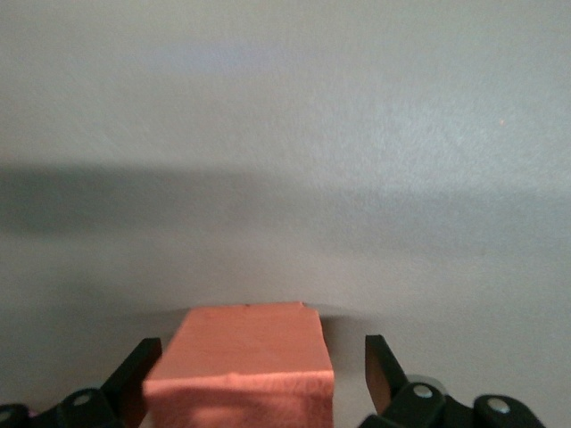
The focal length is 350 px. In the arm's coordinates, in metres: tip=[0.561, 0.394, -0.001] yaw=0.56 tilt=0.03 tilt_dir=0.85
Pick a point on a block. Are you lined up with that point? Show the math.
Block: at (241, 366)
Where the gripper would land: (264, 340)
Offset right in the image ≈ -0.007 m
Offset up in the image ≈ 0.016 m, after correcting for the viewing angle (in raw pixels, the point is below the landing spot)
Image right, in the arm's axes = (cos(yaw), sin(yaw)) = (cos(0.56), sin(0.56)) = (0.847, 0.531)
Image up, in the arm's axes = (-sin(yaw), cos(yaw)) = (-0.531, 0.847)
Move = offset right × image right + offset up × image up = -0.007 × (0.847, 0.531) + 0.016 × (-0.531, 0.847) = (-0.014, 0.010) m
Target = tip + move = (0.561, 0.394) + (-0.014, 0.010) = (0.547, 0.404) m
Length of the move = √((-0.014)² + 0.010²) = 0.017 m
Lined up (within 0.02 m)? 0.017 < 0.02, so yes
